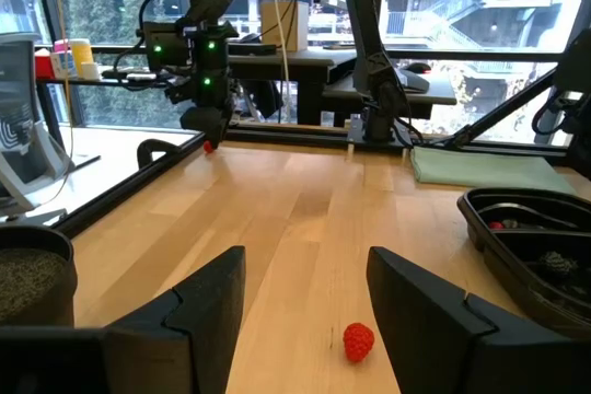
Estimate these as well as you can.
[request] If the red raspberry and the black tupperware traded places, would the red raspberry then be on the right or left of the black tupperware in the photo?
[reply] right
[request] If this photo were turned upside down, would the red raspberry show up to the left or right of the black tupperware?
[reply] right
